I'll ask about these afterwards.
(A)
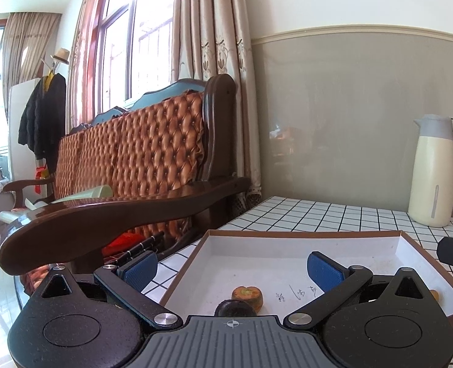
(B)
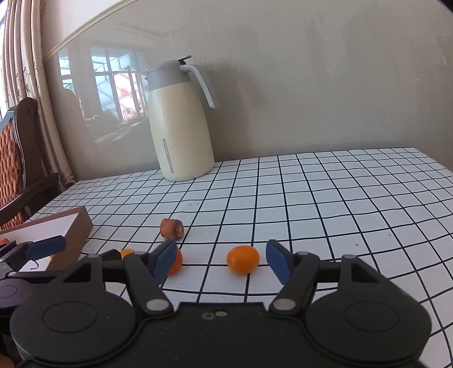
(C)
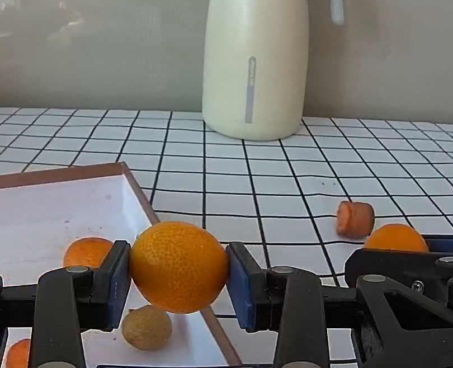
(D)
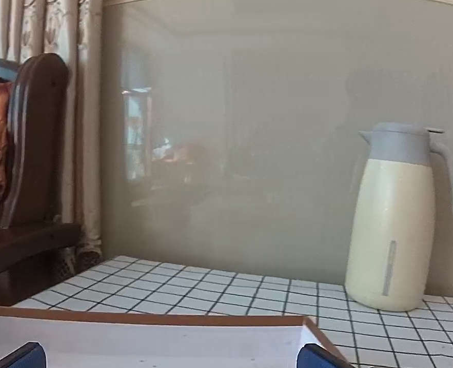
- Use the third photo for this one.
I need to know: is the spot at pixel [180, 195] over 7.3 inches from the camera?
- Yes
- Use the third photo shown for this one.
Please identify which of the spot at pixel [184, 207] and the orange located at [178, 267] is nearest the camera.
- The orange located at [178, 267]
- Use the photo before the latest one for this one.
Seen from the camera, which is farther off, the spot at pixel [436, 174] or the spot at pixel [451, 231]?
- The spot at pixel [436, 174]
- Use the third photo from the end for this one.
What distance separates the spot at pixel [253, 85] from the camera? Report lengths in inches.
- 19.4 inches
